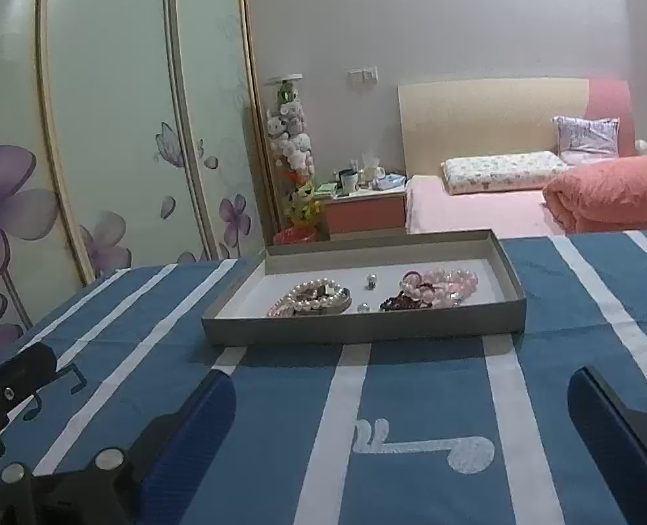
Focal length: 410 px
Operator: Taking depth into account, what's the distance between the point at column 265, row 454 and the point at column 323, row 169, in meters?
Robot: Estimated: 2.361 m.
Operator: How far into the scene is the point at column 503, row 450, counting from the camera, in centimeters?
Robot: Around 22.7 cm.
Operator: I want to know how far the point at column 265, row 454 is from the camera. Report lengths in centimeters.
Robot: 27.1 cm or so.
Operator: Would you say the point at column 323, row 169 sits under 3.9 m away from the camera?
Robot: yes
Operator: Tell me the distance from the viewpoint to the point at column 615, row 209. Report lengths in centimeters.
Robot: It's about 104.6 cm away.
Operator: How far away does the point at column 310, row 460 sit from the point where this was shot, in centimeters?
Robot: Estimated at 26.0 cm.
